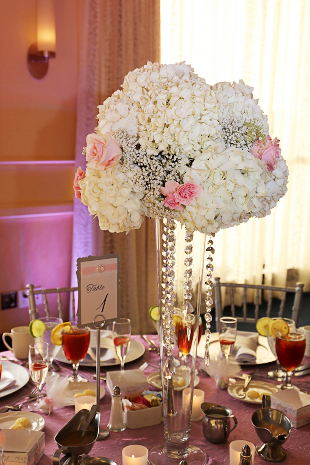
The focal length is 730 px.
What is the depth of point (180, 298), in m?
1.74
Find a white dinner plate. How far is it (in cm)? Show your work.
Position in the image: (90, 362)
Edge pixels: (55, 359), (144, 352)
Size in the image = √((144 - 55)² + (359 - 352)²) = 89 px
True size ≈ 27.3 cm
Distance = focal length × true size / size in the image = 730 × 27.3 / 89 = 223.9 cm
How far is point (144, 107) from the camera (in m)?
1.59
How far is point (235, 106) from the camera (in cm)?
160.1
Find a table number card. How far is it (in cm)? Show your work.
Position in the image: (97, 288)
Edge pixels: (91, 327), (101, 256)
Size in the image = √((101 - 91)² + (327 - 256)²) = 72 px
True size ≈ 17.8 cm
Distance = focal length × true size / size in the image = 730 × 17.8 / 72 = 180.5 cm
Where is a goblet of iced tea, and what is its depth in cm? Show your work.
Position in the image: (290, 352)
Edge pixels: (285, 388), (293, 329)
Size in the image = √((293 - 285)² + (388 - 329)²) = 60 px
True size ≈ 16.8 cm
Distance = focal length × true size / size in the image = 730 × 16.8 / 60 = 204.4 cm
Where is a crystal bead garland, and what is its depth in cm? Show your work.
Position in the image: (168, 293)
Edge pixels: (168, 218), (168, 375)
Size in the image = 375 - 218 = 157 px
True size ≈ 36.2 cm
Distance = focal length × true size / size in the image = 730 × 36.2 / 157 = 168.3 cm
